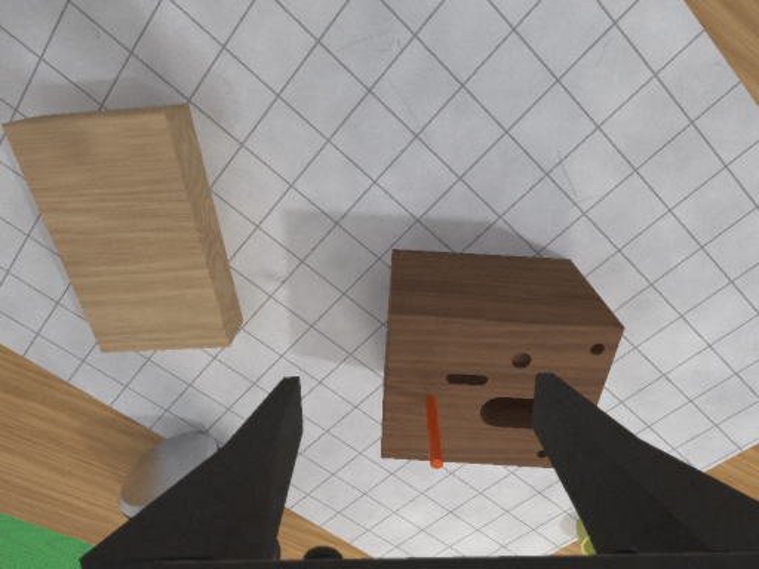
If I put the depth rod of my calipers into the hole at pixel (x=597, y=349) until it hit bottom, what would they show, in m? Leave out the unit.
0.005

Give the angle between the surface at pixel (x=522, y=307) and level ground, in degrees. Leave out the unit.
90

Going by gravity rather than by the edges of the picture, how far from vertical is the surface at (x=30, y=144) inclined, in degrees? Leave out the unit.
90

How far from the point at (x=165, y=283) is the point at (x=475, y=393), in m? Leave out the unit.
0.168

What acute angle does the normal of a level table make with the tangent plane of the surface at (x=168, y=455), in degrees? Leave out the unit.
0

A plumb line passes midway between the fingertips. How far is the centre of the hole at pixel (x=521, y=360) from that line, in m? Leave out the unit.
0.065

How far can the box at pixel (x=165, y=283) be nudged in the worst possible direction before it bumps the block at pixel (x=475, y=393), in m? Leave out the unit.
0.089

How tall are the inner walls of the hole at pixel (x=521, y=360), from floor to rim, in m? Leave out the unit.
0.004

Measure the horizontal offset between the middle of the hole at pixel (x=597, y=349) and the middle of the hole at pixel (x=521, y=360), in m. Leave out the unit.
0.033

